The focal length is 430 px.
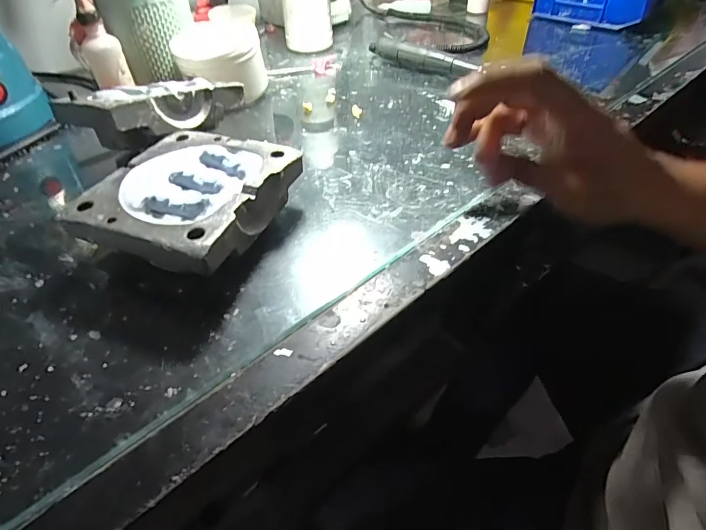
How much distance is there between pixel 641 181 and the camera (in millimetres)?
269

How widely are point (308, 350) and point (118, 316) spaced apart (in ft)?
0.399

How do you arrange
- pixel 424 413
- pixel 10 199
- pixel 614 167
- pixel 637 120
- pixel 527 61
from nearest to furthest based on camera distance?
pixel 614 167
pixel 10 199
pixel 637 120
pixel 527 61
pixel 424 413

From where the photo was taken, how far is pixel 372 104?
0.470m

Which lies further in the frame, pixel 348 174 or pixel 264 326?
pixel 348 174

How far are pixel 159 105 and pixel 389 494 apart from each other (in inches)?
16.15

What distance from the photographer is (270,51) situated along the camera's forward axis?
638 mm

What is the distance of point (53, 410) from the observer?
8.57 inches

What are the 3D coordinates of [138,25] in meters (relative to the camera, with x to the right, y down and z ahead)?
(-0.229, -0.257, 0.460)

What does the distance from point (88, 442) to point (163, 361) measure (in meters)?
0.050

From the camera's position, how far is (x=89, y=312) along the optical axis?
26.5 cm

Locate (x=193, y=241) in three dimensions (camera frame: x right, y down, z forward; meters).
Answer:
(-0.091, -0.013, 0.245)

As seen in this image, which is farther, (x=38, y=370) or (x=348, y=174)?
(x=348, y=174)

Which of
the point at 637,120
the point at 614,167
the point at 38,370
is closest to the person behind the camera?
the point at 38,370

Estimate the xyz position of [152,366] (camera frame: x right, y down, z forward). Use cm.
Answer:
(-11.0, 5.5, 23.5)

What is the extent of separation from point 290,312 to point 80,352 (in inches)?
4.69

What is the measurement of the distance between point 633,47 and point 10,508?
763 millimetres

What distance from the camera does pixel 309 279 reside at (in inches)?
10.95

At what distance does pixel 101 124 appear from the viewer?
34.3 centimetres

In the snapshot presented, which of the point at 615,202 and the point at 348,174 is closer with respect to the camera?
the point at 615,202

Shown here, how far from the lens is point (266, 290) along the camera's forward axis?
27.4cm

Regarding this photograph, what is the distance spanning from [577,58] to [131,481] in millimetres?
647

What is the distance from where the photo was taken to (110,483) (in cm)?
19.1
